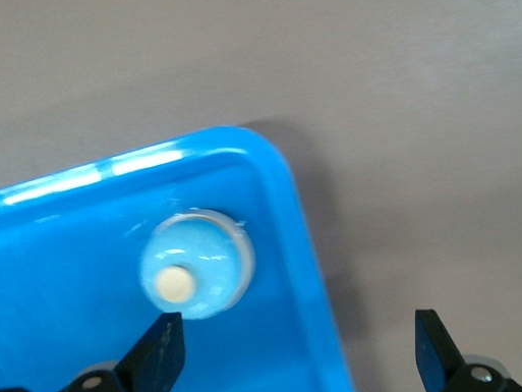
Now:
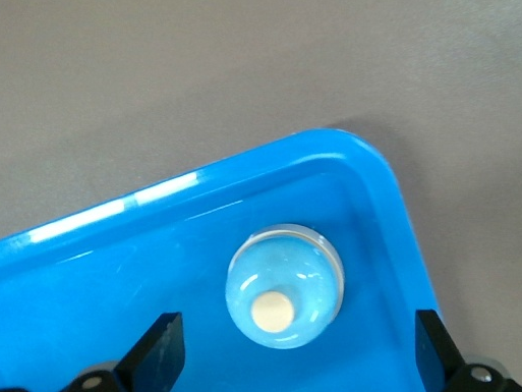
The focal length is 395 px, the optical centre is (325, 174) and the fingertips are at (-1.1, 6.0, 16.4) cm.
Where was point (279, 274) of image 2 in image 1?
[185, 253]
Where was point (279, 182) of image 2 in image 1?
[197, 171]
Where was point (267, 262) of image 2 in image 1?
[179, 241]
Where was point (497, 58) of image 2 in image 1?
[397, 73]
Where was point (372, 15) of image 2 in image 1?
[290, 27]
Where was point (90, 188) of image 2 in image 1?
[30, 166]
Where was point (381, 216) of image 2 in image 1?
[278, 209]
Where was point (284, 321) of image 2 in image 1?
[184, 294]
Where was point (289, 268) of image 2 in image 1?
[195, 249]
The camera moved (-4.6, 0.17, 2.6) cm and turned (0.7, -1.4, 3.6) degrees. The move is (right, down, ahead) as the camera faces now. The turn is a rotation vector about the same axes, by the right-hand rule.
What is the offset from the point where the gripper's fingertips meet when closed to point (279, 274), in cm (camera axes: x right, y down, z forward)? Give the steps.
Same point in image 1: (185, 253)
Lens distortion: small
Corrected for the turn = (185, 253) rotated by (-0.7, 1.4, -3.6) degrees = (201, 266)
Parallax in x = 201 - 279 = -78 px
Pixels from centre = 201 - 325 = -124 px
Depth = (focal length * move right - pixels from centre * move ahead) / parallax = (395 * (-4.6) - (-124) * 2.6) / (-78) = (-1817 - (-322.4)) / (-78) = -1494.6 / (-78) = 19.2 cm
Right of the camera = (x - centre x) * depth / focal length = (279 - 325) * 19.2 / 395 = -2.2 cm
Down from the camera = (y - centre y) * depth / focal length = (274 - 174) * 19.2 / 395 = 4.9 cm
Offset = (right, down, depth) - fingertips = (-2.2, 4.9, 19.2) - (-1.1, 6.0, 16.4) = (-1.1, -1.1, 2.8) cm
Between the fingers? no
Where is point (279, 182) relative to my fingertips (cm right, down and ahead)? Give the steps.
Same point in image 1: (197, 171)
Lens distortion: small
Corrected for the turn = (197, 171) rotated by (-0.7, 1.4, -3.6) degrees = (208, 184)
Parallax in x = 208 - 279 = -71 px
Pixels from centre = 208 - 325 = -117 px
Depth = (focal length * move right - pixels from centre * move ahead) / parallax = (395 * (-4.6) - (-117) * 2.6) / (-71) = (-1817 - (-304.2)) / (-71) = -1512.8 / (-71) = 21.3 cm
Right of the camera = (x - centre x) * depth / focal length = (279 - 325) * 21.3 / 395 = -2.5 cm
Down from the camera = (y - centre y) * depth / focal length = (182 - 174) * 21.3 / 395 = 0.4 cm
Offset = (right, down, depth) - fingertips = (-2.5, 0.4, 21.3) - (-1.1, 6.0, 16.4) = (-1.4, -5.6, 4.9) cm
Between the fingers? no
